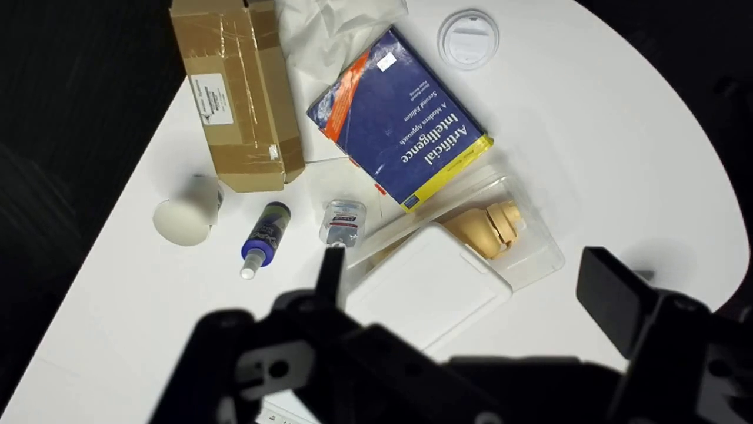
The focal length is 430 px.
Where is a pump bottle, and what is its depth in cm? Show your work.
Location: (343, 223)
Opposite edges: (323, 220), (364, 226)
Apparent span = sqrt((364 - 323)^2 + (226 - 220)^2) = 41 px
Actual span ≈ 7.0 cm
Distance = focal length * actual span / apparent span = 430 * 7.0 / 41 = 73.4 cm
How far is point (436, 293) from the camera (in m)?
0.73
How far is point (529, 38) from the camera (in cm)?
66.3
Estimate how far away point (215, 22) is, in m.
0.60
